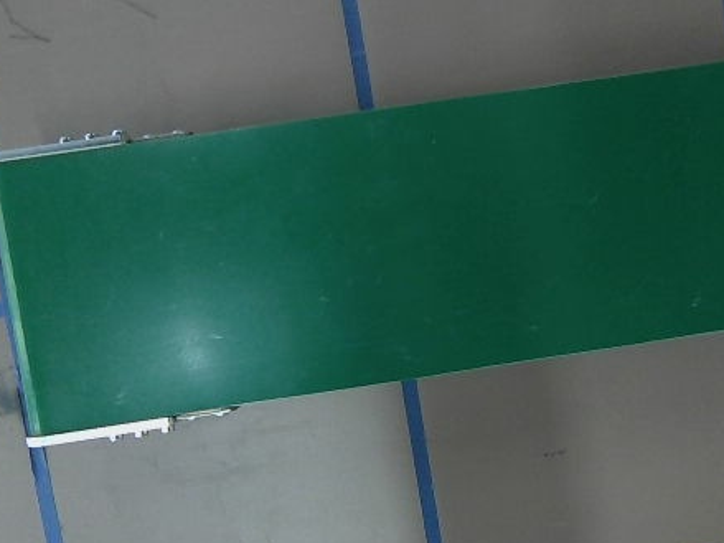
> Need depth of the surface at (71, 373) from the camera.
0.423 m
> Which is closer: the surface at (299, 489), the surface at (607, 149)?
the surface at (607, 149)
> Tell me how far into the scene the surface at (396, 288) sits, measured from the camera.
0.420 m
> Which one is closer up, the surface at (663, 134) or the surface at (617, 537)?
the surface at (663, 134)
> How far is the surface at (116, 532) from me, looking through this camera?
0.495 m
> Judging from the image, how far is the surface at (71, 373) from the surface at (396, 288)?
0.183 m
> The surface at (617, 537) from the surface at (116, 532), distance?
0.329 m
> Estimate the true distance between the surface at (607, 149) and the surface at (299, 489).
0.284 m
